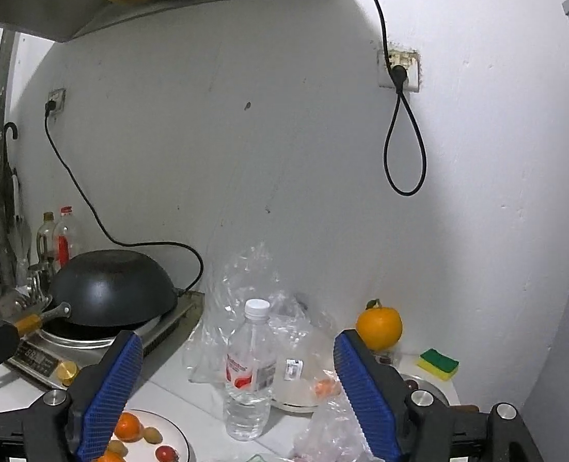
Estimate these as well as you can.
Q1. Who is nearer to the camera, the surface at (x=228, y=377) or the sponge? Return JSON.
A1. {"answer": "surface at (x=228, y=377)"}

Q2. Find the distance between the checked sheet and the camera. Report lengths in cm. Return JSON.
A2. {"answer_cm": null}

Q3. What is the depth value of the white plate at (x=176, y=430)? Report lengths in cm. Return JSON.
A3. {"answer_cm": 37.2}

